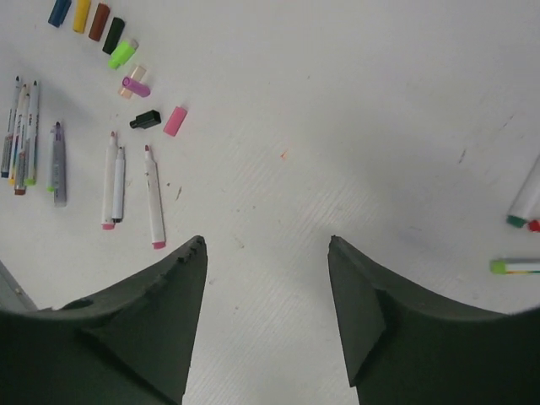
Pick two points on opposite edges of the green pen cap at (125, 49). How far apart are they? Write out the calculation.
Real size ≈ 4.1 cm
Edges: (110, 65), (135, 40)
Size in the image = √((135 − 110)² + (65 − 40)²) = 35 px
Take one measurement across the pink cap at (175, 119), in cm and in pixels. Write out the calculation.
Real size ≈ 3.1 cm
Edges: (168, 134), (182, 108)
Size in the image = √((182 − 168)² + (134 − 108)²) = 30 px
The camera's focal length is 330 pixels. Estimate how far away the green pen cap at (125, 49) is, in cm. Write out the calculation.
Depth = focal length × real size / size in the image = 330 × 4.1 / 35 = 38.7 cm
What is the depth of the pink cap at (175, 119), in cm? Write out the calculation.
Depth = focal length × real size / size in the image = 330 × 3.1 / 30 = 34.1 cm
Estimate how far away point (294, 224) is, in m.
0.303
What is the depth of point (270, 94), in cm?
31.7
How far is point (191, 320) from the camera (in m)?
0.119
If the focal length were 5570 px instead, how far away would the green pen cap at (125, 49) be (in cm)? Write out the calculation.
Depth = focal length × real size / size in the image = 5570 × 4.1 / 35 = 652.5 cm
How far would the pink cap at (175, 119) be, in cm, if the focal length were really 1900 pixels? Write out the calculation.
Depth = focal length × real size / size in the image = 1900 × 3.1 / 30 = 196.3 cm
